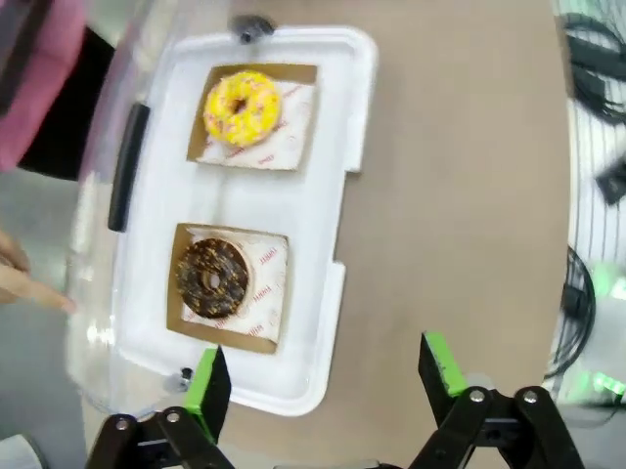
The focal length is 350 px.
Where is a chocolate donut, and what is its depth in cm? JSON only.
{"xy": [211, 273], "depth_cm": 38.9}
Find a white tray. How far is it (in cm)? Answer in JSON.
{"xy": [296, 204], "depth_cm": 39.2}
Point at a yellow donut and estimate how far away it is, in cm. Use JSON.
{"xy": [242, 107], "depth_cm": 39.6}
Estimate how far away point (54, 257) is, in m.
1.635
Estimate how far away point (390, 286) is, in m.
0.371
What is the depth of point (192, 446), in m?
0.079
